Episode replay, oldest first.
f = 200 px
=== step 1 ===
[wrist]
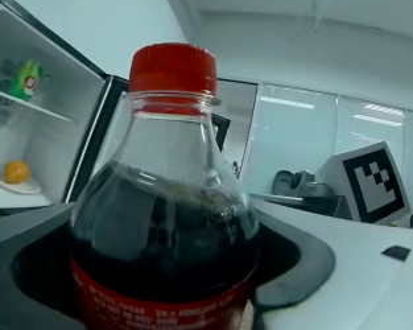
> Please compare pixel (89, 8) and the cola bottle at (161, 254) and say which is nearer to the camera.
The cola bottle at (161, 254) sits closer.
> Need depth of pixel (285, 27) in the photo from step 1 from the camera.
Maybe 2435 millimeters.
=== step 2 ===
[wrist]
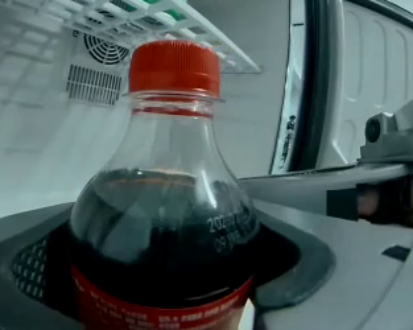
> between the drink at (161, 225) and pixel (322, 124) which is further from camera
It's pixel (322, 124).
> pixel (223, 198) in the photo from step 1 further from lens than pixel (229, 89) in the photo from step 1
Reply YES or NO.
NO
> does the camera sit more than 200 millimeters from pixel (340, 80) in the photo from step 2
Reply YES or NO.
YES
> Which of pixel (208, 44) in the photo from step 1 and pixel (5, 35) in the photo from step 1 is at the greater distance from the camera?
I'd go with pixel (208, 44) in the photo from step 1.
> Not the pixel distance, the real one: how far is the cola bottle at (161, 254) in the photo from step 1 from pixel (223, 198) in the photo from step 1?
Approximately 32 millimeters.
